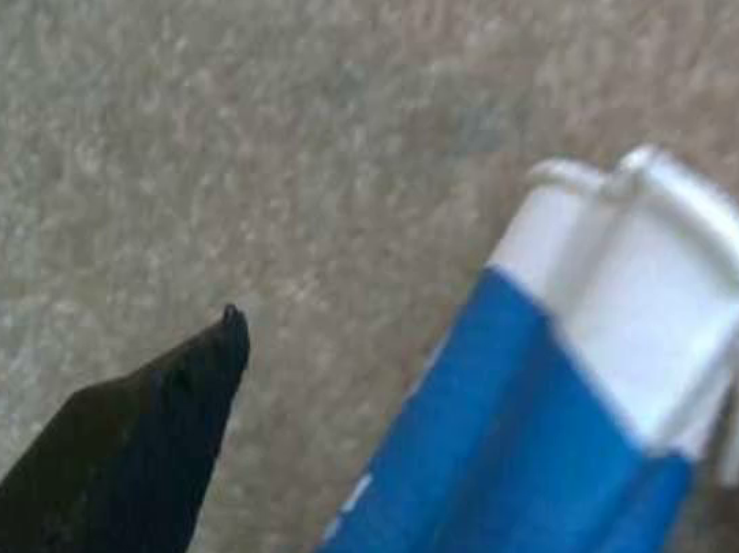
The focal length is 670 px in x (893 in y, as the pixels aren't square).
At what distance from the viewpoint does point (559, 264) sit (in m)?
0.153

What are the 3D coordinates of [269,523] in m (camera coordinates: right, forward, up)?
(-0.023, 0.163, -0.045)

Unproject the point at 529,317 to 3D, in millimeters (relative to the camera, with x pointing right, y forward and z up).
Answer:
(38, 152, -7)

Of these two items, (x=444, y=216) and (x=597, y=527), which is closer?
(x=597, y=527)

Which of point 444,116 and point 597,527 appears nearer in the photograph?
point 597,527

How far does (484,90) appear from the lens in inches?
7.25

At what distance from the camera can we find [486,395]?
0.150 metres

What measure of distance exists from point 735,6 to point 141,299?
17.2cm

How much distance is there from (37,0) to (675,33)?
7.97 inches

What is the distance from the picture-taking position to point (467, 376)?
0.504 feet

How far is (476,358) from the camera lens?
0.154 meters

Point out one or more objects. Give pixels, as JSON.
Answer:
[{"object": "blue-white packet", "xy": [493, 503]}]

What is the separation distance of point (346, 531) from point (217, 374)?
0.182 feet

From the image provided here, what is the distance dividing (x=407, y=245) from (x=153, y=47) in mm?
100

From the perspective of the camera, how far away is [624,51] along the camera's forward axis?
0.176 m

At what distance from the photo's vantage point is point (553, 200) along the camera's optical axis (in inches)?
6.27

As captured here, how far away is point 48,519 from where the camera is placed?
77 millimetres

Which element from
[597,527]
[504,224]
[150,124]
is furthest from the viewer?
[150,124]
